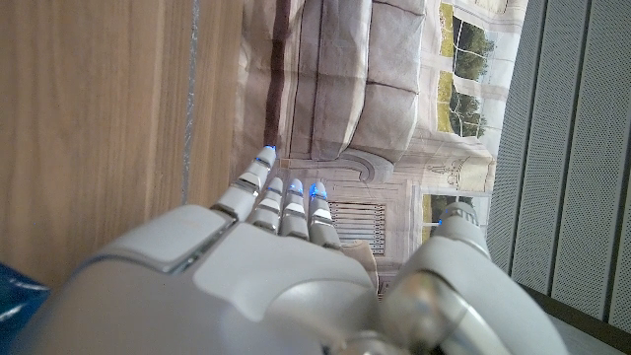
How far apart are the spot at <553, 217> and the spot at <279, 92> in real space, point to point?
1425 millimeters
Is the spot at <553, 217> or is the spot at <396, 225> the farther one from the camera?
the spot at <553, 217>
The spot at <396, 225> is how far from the spot at <573, 89>?
1227 millimeters
the spot at <76, 132> or the spot at <495, 238> nearer to camera
the spot at <76, 132>
